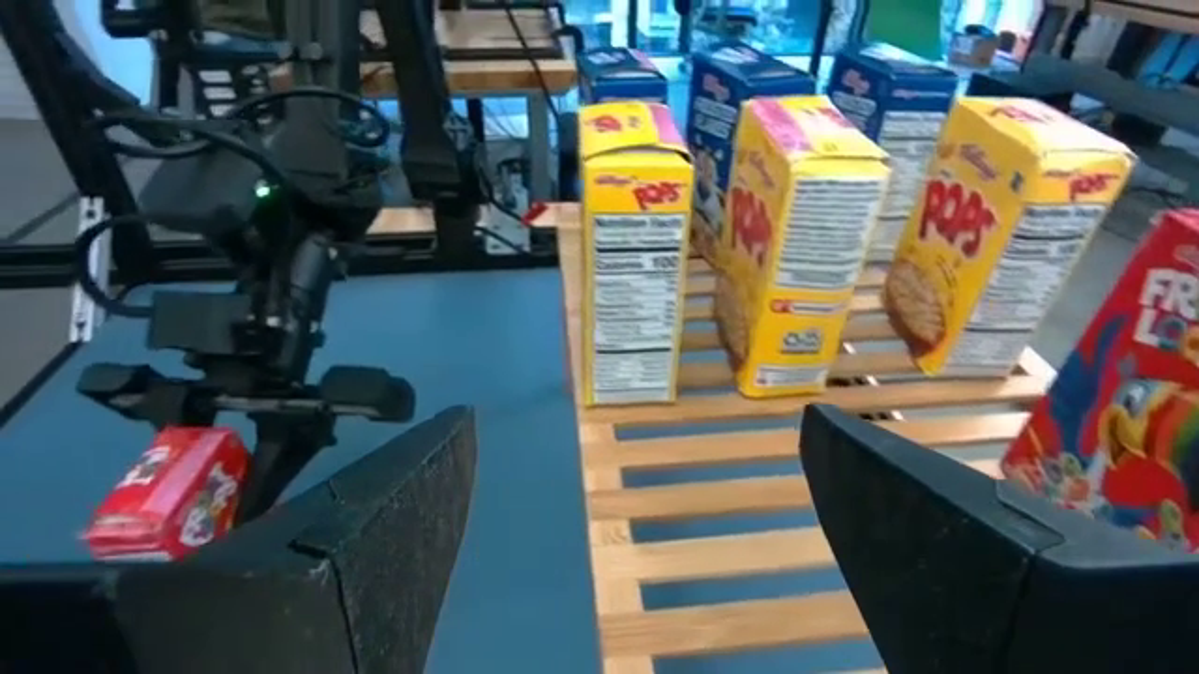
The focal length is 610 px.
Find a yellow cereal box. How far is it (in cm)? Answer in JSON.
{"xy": [1025, 169], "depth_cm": 25.3}
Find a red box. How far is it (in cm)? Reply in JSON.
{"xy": [169, 508], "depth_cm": 29.2}
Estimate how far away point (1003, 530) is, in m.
0.06
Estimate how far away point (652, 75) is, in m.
0.33
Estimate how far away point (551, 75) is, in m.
1.61
